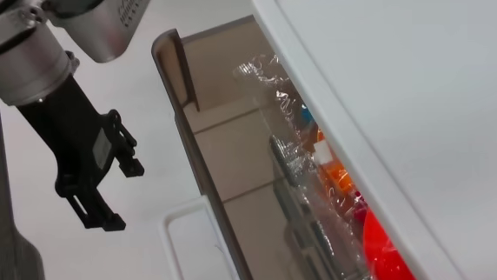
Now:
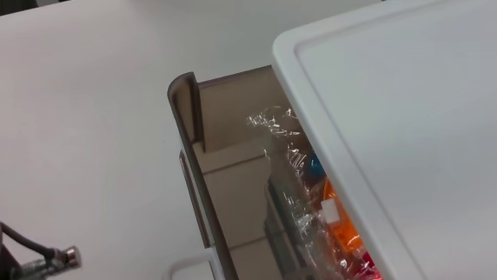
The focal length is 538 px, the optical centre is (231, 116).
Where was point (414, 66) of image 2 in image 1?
[395, 0]
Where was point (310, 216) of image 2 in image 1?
[303, 158]
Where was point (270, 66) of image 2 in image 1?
[252, 16]
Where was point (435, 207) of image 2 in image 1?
[418, 131]
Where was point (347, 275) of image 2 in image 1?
[341, 210]
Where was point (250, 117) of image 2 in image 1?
[239, 69]
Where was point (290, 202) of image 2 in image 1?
[282, 146]
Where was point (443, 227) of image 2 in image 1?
[427, 149]
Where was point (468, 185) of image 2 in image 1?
[452, 108]
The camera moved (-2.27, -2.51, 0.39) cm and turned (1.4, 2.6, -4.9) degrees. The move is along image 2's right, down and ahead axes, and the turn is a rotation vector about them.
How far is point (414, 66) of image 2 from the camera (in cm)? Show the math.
In image 1: (395, 0)
Lens distortion: small
Corrected for the turn = (395, 0) rotated by (-1.4, -2.6, 4.9) degrees = (377, 28)
Disparity in y = 28 - 66 = -38 px
Pixels from centre = 28 - 116 = -88 px
Depth = (focal length × move down - pixels from centre × move ahead) / disparity = (538 × (-2.51) - (-88) × 0.39) / (-38) = (-1350.38 - (-34.32)) / (-38) = -1316.06 / (-38) = 34.6 cm
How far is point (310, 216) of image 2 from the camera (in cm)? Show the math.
In image 1: (303, 158)
Lens distortion: small
Corrected for the turn = (303, 158) rotated by (-1.4, -2.6, 4.9) degrees = (274, 176)
Disparity in y = 176 - 216 = -40 px
Pixels from centre = 176 - 116 = 60 px
Depth = (focal length × move down - pixels from centre × move ahead) / disparity = (538 × (-2.51) - 60 × 0.39) / (-40) = (-1350.38 - 23.4) / (-40) = -1373.78 / (-40) = 34.3 cm
